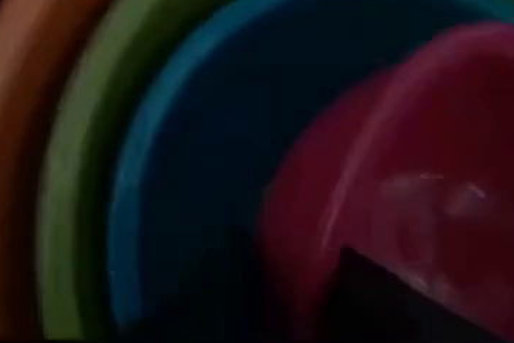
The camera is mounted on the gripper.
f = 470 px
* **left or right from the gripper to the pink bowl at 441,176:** Right.
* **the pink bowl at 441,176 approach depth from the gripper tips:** 1 inch.
